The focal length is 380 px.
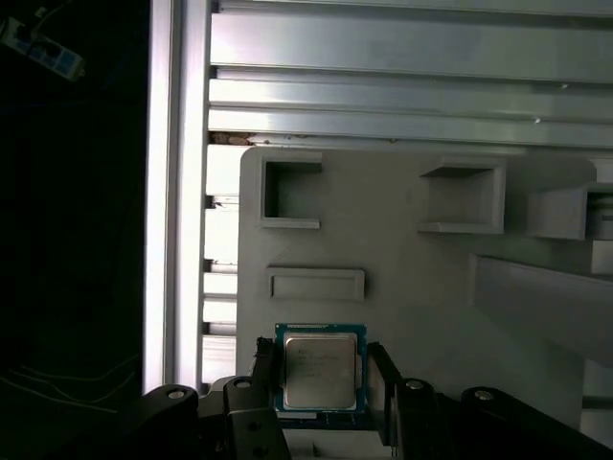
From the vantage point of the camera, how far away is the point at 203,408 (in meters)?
0.108

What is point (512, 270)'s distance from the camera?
0.618 ft

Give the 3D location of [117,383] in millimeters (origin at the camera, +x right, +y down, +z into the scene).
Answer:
(-547, 428, 1100)

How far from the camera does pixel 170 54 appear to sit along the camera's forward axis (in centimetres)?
23.1

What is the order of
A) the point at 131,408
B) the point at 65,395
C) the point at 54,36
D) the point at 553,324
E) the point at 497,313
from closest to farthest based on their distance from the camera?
1. the point at 131,408
2. the point at 553,324
3. the point at 497,313
4. the point at 54,36
5. the point at 65,395

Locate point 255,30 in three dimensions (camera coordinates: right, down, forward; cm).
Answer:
(-3.0, -12.8, 23.3)

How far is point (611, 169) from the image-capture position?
23.6 cm

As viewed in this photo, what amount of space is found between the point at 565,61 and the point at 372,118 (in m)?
0.125

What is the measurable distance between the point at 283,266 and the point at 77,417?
1208 millimetres

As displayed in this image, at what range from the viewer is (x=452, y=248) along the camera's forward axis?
0.231m

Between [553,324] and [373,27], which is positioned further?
[373,27]

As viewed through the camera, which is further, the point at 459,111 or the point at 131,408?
the point at 459,111

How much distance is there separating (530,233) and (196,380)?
0.228 meters

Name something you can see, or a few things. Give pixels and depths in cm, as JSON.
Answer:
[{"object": "cpu", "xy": [321, 368], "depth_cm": 15.4}, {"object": "grey fixture plate", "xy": [412, 288], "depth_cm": 23.2}]

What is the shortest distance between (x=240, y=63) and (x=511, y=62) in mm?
168

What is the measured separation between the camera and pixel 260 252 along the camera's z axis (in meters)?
0.231

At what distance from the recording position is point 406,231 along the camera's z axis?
9.06 inches

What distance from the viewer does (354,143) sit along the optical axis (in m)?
0.237
